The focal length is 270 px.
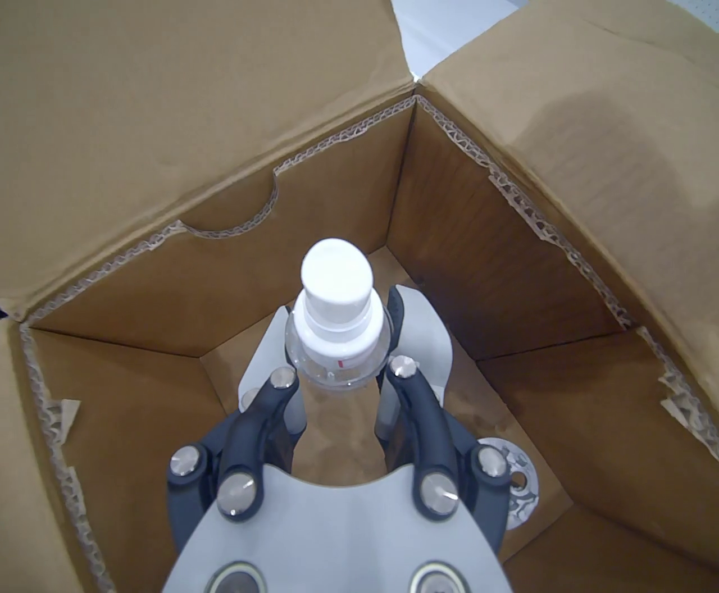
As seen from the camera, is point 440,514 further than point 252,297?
No

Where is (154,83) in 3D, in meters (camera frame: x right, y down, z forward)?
(-0.078, -0.089, 0.101)

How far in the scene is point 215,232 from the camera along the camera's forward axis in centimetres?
14.0

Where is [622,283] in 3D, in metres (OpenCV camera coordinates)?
(0.110, -0.008, 0.101)

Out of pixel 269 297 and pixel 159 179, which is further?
pixel 269 297

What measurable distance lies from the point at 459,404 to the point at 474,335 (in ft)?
0.21

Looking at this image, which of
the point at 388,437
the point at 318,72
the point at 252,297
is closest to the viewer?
the point at 388,437

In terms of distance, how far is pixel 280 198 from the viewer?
0.469ft

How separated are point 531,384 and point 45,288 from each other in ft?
0.93

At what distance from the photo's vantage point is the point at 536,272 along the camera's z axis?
131 mm

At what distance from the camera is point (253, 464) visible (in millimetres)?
63

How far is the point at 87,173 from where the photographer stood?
10.5 cm

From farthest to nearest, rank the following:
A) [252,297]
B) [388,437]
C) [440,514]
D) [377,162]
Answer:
[252,297] → [377,162] → [388,437] → [440,514]

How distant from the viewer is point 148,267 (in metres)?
0.13

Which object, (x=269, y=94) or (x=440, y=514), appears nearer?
(x=440, y=514)

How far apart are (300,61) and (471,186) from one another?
0.332ft

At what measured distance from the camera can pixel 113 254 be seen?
120mm

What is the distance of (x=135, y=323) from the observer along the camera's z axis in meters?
0.16

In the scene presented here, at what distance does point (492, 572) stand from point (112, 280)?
0.558 ft

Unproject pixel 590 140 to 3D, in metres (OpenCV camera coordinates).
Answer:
(0.108, -0.072, 0.108)

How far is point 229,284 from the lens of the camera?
184mm

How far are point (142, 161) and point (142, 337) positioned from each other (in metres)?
0.12

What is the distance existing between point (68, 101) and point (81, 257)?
64mm
